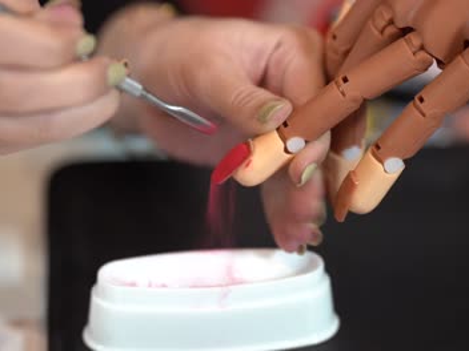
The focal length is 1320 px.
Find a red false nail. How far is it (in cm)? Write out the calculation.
Pixel: (231, 162)
Opposite edges: (213, 182), (248, 144)
Size in pixels = √((248 - 213)² + (182 - 144)²) = 52 px
Actual size ≈ 2.0 cm
Distance = focal length × actual size / size in pixels = 1320 × 2.0 / 52 = 50.8 cm
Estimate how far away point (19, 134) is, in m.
0.50
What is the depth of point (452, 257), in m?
0.60
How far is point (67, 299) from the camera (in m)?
0.57
